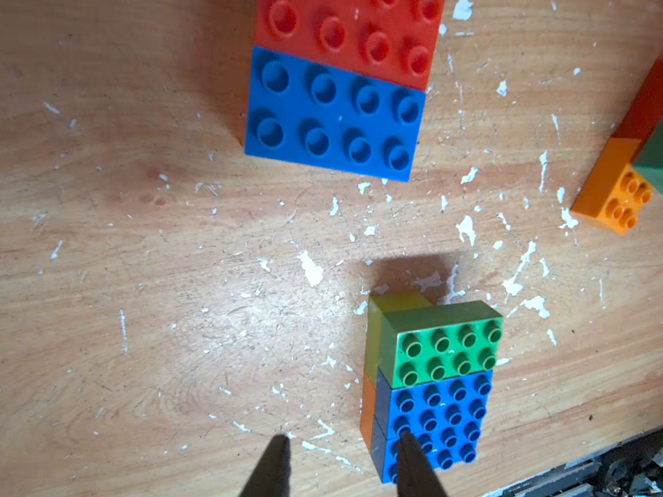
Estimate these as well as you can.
- If a horizontal line sweeps up the photo from its bottom edge, which would it touch first, the dark green lego brick at 439,343 or the orange brick at 615,193?
- The dark green lego brick
- If the orange brick at 615,193 were nudged slightly rightward in the image, would it get farther sideways from the dark green lego brick at 439,343?
- Yes
- After spinning the image half a turn, is the dark green lego brick at 439,343 on the left-hand side?
- Yes
- If this image were rotated 180 degrees, which side of the gripper would the orange brick at 615,193 be on, right or left?
- Left
